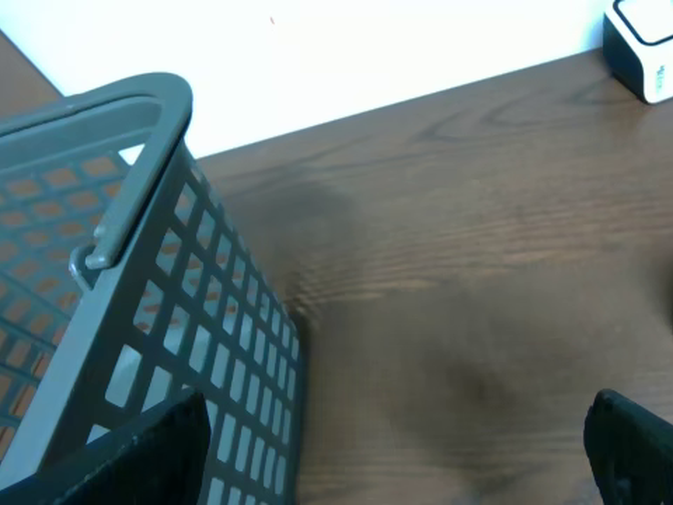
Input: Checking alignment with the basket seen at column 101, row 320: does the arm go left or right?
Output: Left, no doubt.
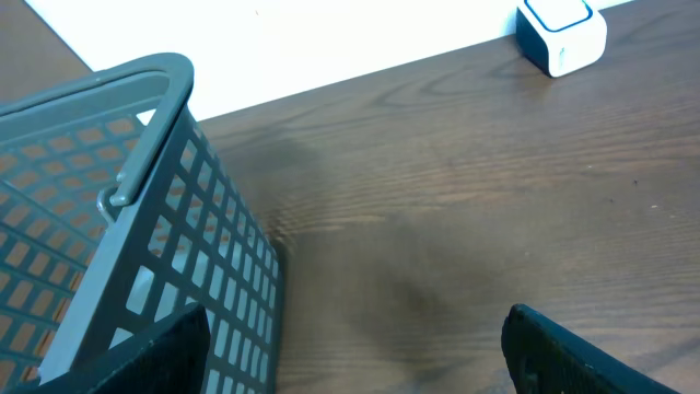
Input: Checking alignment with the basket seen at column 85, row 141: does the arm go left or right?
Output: Left, no doubt.
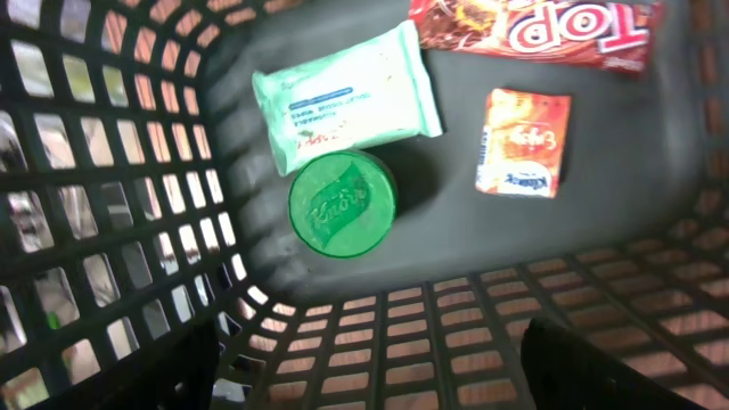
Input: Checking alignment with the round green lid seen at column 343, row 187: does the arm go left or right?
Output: Left, no doubt.
